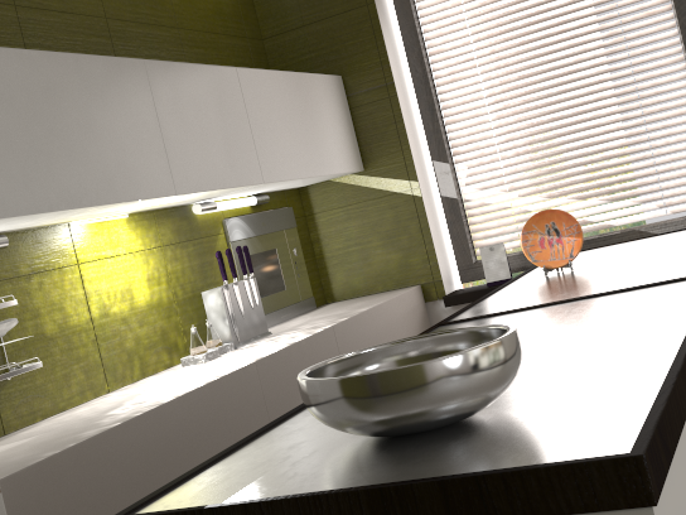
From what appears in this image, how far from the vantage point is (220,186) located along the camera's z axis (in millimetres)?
3683

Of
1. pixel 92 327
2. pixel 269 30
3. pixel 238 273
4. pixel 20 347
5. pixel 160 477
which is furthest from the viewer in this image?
pixel 269 30

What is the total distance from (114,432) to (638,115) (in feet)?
9.62

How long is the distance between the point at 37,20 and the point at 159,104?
1.63 ft

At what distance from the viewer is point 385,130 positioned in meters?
4.95

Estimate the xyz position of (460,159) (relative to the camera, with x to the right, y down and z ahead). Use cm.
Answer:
(52, -43, 505)

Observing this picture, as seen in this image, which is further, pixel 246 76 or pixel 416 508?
pixel 246 76

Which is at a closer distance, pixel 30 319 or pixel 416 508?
pixel 416 508

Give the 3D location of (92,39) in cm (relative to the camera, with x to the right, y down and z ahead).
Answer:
(-86, -75, 377)

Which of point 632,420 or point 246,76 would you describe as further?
point 246,76

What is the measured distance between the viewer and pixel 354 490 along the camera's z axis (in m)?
1.27

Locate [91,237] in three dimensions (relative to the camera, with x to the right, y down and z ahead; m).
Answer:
(-0.80, -0.06, 3.52)

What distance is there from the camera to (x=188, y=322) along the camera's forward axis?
13.0 ft

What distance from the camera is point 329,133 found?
470 cm

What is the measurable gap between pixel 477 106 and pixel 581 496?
393cm

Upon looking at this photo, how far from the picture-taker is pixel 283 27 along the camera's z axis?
5059 millimetres

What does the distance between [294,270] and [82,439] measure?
2.39m

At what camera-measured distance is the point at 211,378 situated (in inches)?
126

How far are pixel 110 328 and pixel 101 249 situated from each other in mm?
261

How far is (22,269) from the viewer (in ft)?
10.4

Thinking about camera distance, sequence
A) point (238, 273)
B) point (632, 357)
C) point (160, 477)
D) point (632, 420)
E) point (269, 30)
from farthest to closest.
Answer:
point (269, 30) → point (238, 273) → point (160, 477) → point (632, 357) → point (632, 420)

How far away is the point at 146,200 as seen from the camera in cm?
326

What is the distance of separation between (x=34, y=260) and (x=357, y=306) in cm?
168
